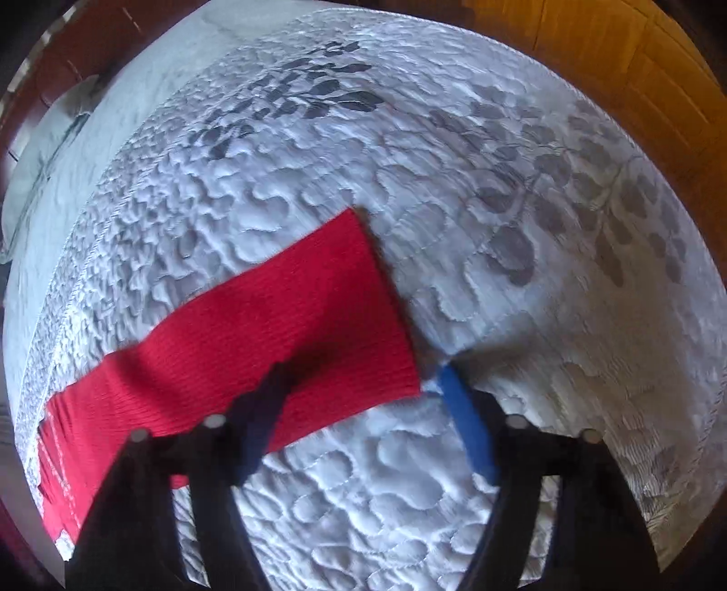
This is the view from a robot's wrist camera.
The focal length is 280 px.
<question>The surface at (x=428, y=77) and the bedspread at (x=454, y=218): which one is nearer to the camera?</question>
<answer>The bedspread at (x=454, y=218), it seems.</answer>
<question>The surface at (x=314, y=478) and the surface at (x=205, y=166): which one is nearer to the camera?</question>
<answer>The surface at (x=314, y=478), it seems.</answer>
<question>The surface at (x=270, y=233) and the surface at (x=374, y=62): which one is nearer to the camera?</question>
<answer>The surface at (x=270, y=233), it seems.</answer>
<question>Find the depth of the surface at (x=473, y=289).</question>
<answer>It's roughly 10.5 cm from the lens.</answer>
